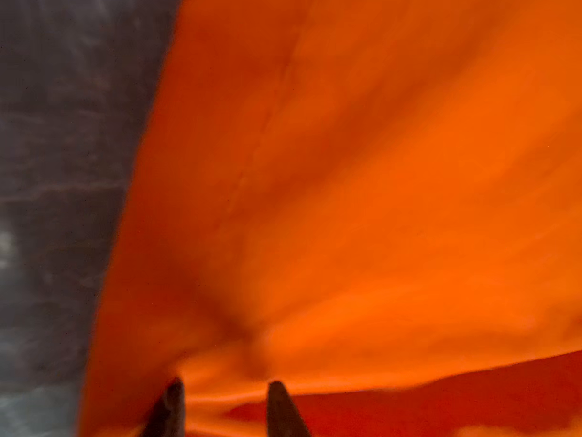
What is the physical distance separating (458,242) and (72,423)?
12.3cm

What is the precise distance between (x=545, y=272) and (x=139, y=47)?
140 millimetres

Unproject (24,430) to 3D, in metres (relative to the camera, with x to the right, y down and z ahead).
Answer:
(-0.075, 0.056, 0.078)

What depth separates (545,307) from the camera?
138 mm

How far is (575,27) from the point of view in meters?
0.083

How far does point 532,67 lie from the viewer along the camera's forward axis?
8.3cm

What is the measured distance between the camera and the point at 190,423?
96 mm

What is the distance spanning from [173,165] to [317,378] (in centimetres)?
8.6

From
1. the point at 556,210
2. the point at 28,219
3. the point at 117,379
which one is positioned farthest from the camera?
the point at 556,210

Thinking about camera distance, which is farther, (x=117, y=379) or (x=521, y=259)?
(x=521, y=259)

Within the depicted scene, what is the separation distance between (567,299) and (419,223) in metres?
0.086

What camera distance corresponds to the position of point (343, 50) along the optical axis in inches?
2.51

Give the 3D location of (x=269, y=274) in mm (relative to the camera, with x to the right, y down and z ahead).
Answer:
(-6, 14, 87)

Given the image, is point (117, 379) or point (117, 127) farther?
point (117, 379)

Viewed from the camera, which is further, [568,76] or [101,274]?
[568,76]

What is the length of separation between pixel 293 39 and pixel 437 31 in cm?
2.8

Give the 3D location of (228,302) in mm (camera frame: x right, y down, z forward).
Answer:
(-18, 21, 87)

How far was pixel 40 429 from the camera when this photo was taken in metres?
0.081

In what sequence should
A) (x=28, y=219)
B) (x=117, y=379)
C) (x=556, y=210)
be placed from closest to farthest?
(x=28, y=219) < (x=117, y=379) < (x=556, y=210)

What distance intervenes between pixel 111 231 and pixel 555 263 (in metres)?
0.139

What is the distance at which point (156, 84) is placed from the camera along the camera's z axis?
5.7cm

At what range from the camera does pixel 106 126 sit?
0.184 feet

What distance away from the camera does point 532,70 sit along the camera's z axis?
84 millimetres
